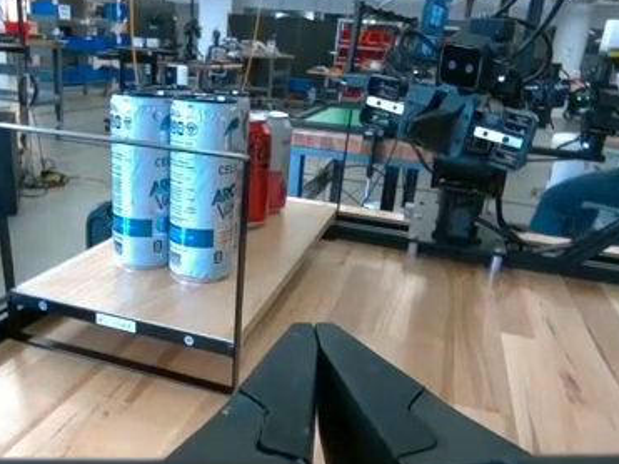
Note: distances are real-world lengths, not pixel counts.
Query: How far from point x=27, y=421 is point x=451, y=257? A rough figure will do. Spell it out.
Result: Fifty-five centimetres
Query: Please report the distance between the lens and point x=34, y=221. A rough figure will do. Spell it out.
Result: Three hundred nineteen centimetres
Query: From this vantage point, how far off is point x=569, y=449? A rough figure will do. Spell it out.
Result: Thirty-eight centimetres
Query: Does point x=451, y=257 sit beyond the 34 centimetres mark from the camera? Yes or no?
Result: Yes
